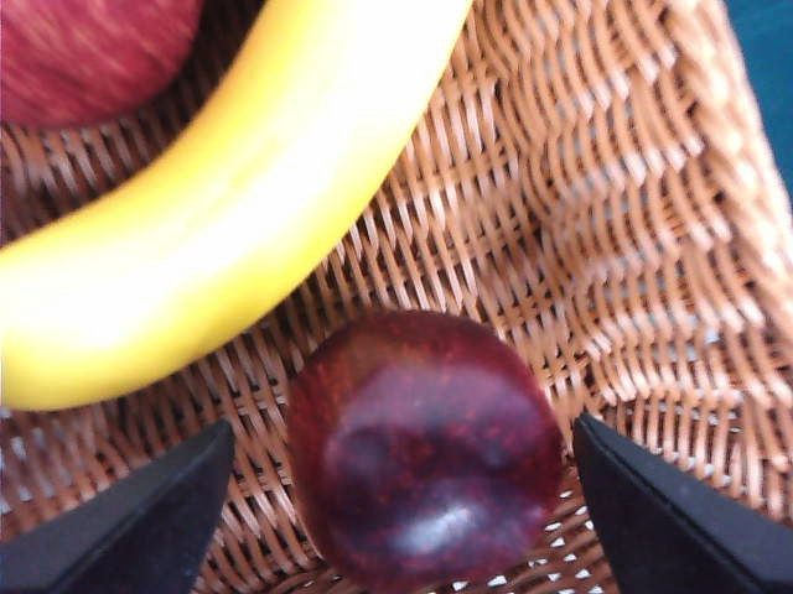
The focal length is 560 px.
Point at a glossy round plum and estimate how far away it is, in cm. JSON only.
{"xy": [424, 449], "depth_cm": 10.5}
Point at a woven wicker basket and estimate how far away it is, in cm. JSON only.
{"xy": [644, 248], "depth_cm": 14.2}
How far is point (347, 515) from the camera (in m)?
0.106
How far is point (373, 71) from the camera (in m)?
0.119
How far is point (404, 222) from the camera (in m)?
0.165
